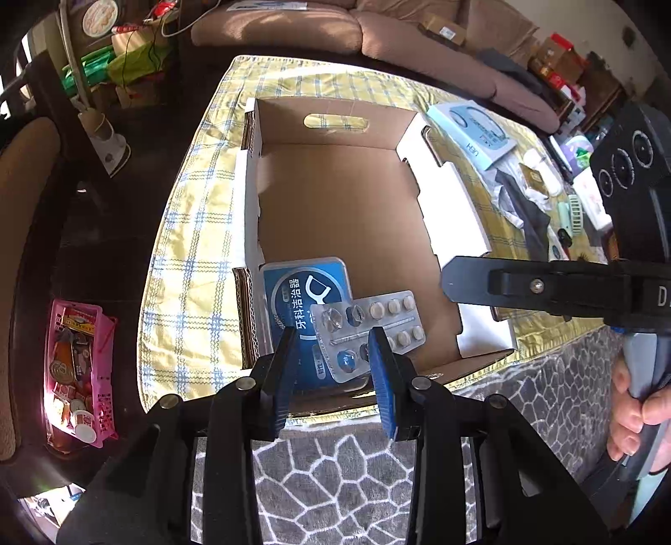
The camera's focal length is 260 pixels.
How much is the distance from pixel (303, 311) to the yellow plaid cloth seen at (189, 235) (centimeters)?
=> About 12.5cm apart.
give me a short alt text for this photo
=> gripper jaws reaching toward a blister pack and a blue package in an open cardboard box on a cloth-covered table.
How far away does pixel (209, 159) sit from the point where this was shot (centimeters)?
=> Around 22.5cm.
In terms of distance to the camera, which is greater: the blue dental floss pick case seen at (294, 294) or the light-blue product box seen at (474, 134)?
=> It would be the light-blue product box.
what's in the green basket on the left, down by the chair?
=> the basket there is pink, and it holds assorted small items
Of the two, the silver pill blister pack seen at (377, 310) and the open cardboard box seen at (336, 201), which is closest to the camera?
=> The silver pill blister pack is in front.
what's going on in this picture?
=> a black gripper is held over an open cardboard box with a blue package and a pill blister pack inside, on a table with a yellow checked cloth, while a hand holds another gripper device at the right.
